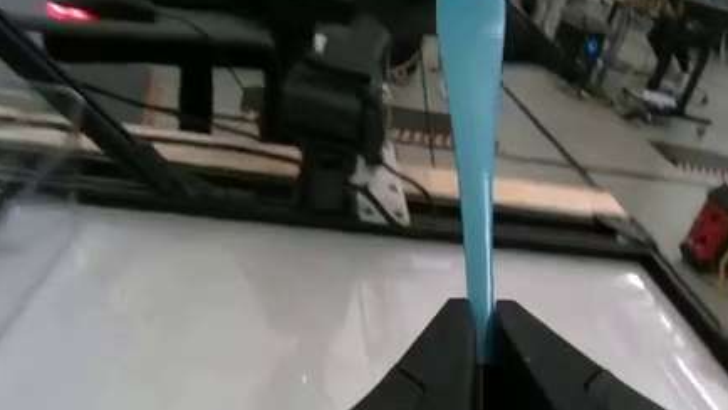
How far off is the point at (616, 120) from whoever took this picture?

3885 millimetres.

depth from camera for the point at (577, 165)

Roughly 2978 millimetres.

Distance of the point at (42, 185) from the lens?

The point at (42, 185) sits about 506 millimetres away.

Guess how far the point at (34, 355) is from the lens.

357 millimetres or so.

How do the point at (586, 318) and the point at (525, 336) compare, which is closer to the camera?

Pretty sure it's the point at (525, 336).

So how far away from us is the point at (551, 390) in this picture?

The point at (551, 390) sits about 65 millimetres away.

